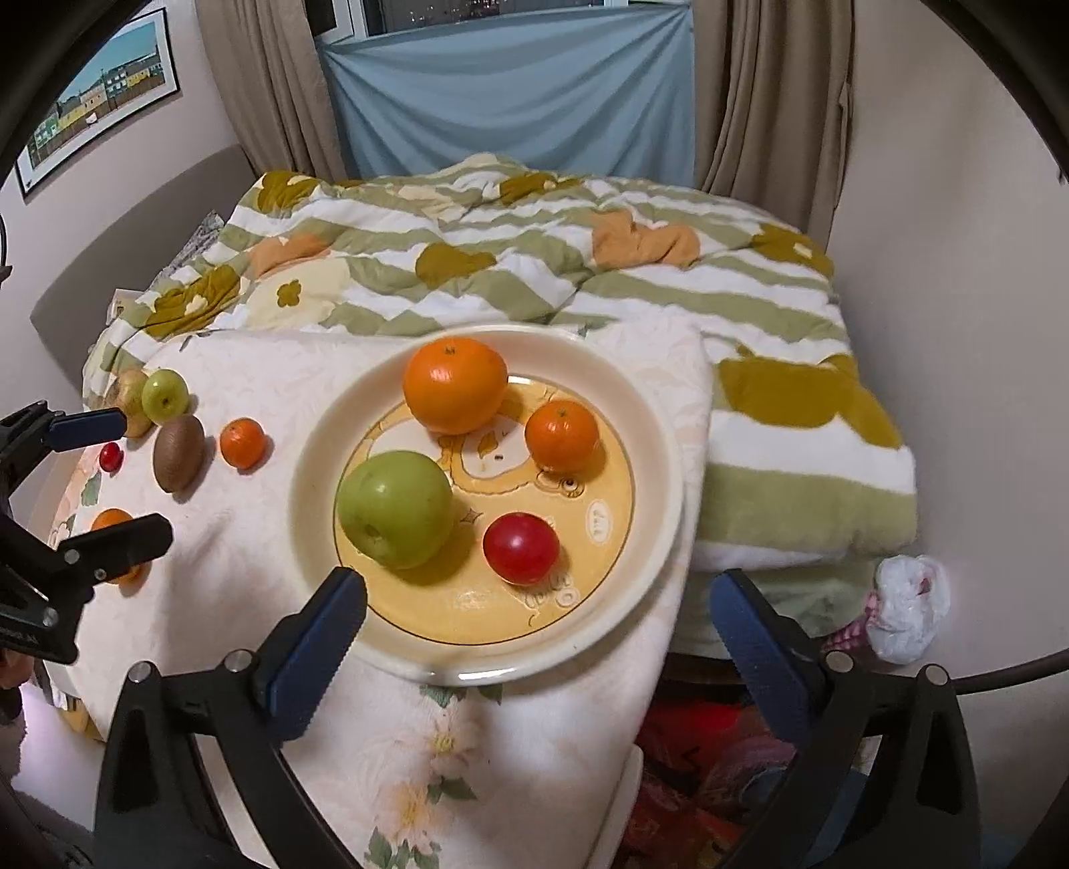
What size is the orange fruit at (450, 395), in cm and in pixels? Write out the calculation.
True size ≈ 5.3 cm
Opposite edges: (438, 433), (469, 338)
Size in the image = √((469 − 438)² + (433 − 338)²) = 100 px
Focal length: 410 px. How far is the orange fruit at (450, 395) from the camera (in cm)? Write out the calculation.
Depth = focal length × true size / size in the image = 410 × 5.3 / 100 = 21.7 cm
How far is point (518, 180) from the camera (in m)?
0.918
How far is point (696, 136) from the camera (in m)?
0.886
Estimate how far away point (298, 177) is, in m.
0.852
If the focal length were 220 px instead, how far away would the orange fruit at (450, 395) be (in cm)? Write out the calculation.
Depth = focal length × true size / size in the image = 220 × 5.3 / 100 = 11.7 cm
